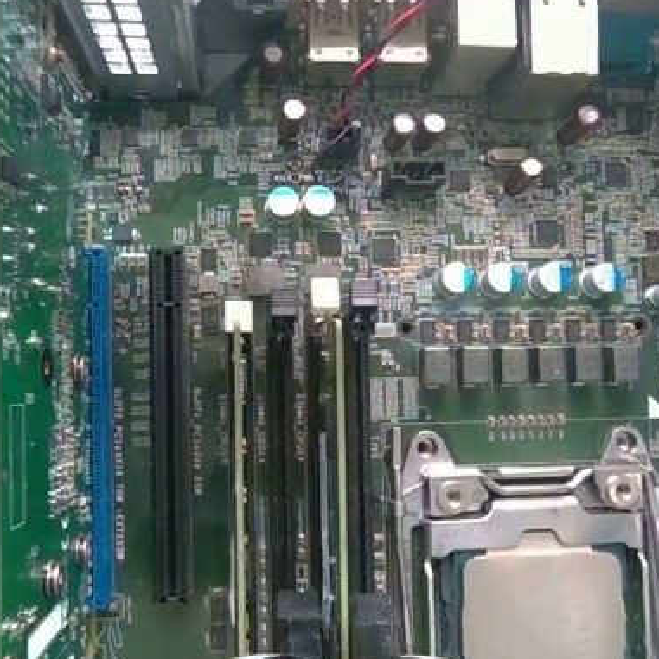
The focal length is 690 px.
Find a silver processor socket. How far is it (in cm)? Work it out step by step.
Location: (545, 613)
Edge pixels: (462, 614), (625, 614)
Apparent span = 625 − 462 = 163 px
True span ≈ 4.4 cm
Distance from the camera = focal length × true span / apparent span = 690 × 4.4 / 163 = 18.6 cm
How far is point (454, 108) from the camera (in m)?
0.188
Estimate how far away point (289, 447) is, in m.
0.179
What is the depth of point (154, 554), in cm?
17.6
